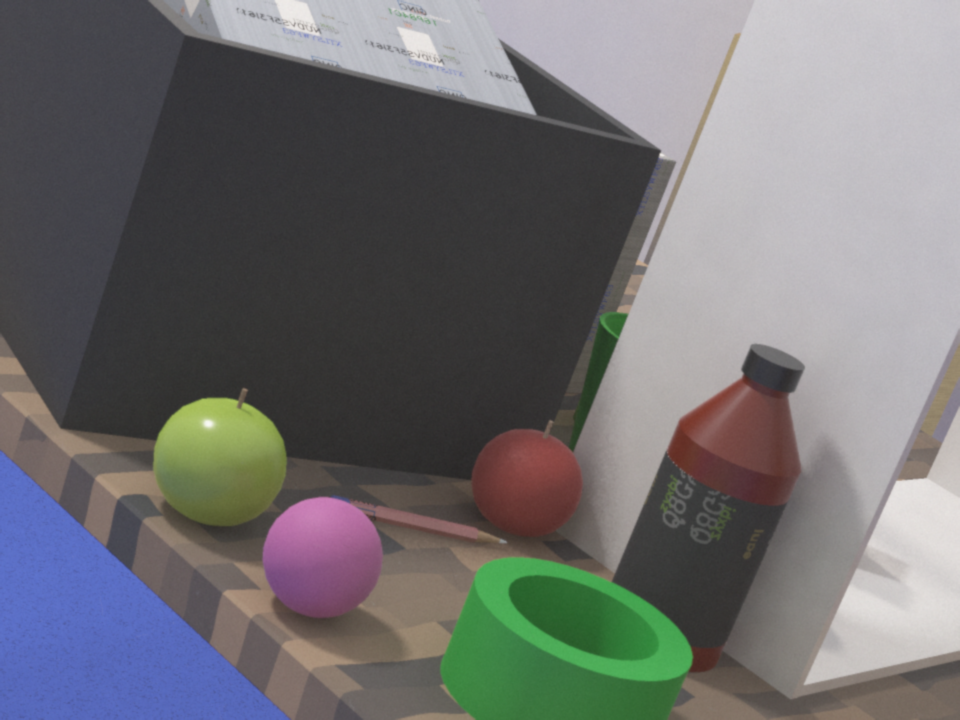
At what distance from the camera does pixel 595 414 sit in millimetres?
1187

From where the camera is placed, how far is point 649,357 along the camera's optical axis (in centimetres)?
116.3

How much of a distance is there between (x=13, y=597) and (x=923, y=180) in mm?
1839

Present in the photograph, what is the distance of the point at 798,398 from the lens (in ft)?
3.606

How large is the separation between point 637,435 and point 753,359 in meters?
0.127

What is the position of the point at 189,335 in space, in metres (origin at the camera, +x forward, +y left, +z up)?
(1.104, 0.154, 0.013)

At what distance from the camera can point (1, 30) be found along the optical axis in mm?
1258

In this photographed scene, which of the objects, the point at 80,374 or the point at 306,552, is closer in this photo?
the point at 306,552

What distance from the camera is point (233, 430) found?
40.23 inches

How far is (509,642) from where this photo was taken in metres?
0.943

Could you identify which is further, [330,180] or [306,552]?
[330,180]

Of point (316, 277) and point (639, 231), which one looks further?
point (639, 231)

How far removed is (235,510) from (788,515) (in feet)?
0.964

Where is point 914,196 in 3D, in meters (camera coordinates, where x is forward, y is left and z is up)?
(1.054, -0.219, 0.083)

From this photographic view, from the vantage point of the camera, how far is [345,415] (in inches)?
46.16

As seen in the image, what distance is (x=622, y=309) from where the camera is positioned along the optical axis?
5.618 ft

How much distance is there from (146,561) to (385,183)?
0.794 ft

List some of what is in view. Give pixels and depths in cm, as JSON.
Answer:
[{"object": "ball", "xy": [322, 557], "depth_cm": 96.3}, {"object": "pencil", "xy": [421, 522], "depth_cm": 113.2}]
